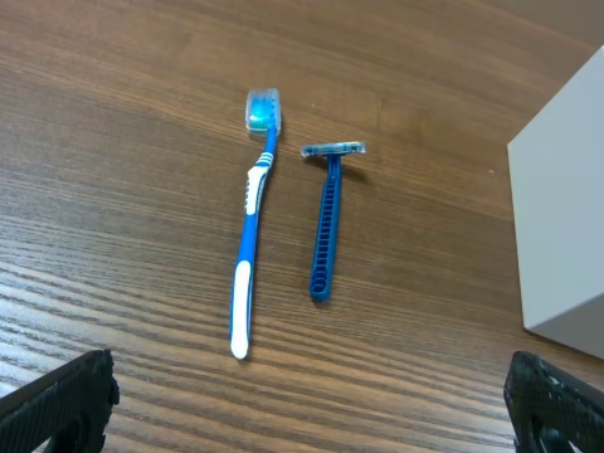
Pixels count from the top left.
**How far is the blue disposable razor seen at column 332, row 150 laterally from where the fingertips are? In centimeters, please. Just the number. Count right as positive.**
1.3

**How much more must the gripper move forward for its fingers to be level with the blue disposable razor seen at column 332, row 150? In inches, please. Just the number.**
7.9

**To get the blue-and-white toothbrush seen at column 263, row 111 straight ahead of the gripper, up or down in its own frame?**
up

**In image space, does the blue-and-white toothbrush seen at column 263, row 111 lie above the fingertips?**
yes

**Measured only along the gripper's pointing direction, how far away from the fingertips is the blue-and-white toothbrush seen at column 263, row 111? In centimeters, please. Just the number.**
21.7

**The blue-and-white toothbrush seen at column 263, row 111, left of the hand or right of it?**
left

